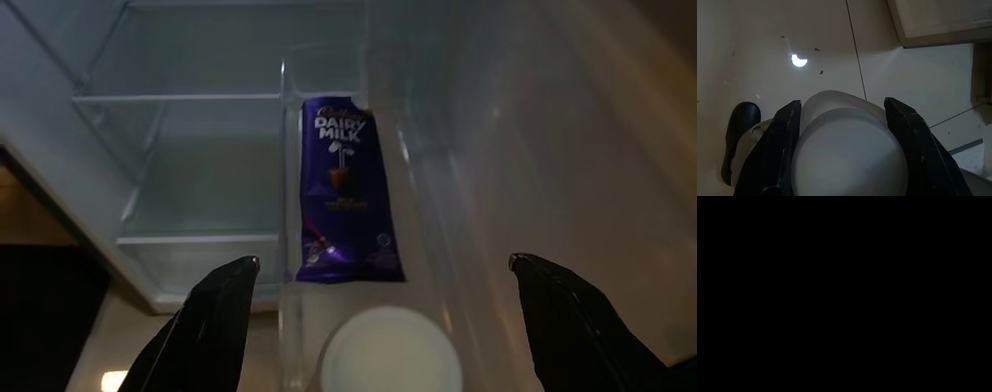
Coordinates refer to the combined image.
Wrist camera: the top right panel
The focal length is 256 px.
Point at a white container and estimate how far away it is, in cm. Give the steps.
Pixel: (848, 170)
Edges: (794, 154), (907, 173)
Span in the image = √((907 − 794)² + (173 − 154)²) = 115 px
Actual span ≈ 3.4 cm
Depth = focal length × actual span / span in the image = 256 × 3.4 / 115 = 7.6 cm
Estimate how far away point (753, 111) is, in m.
0.607
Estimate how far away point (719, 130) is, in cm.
60.3
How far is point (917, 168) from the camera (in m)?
0.072
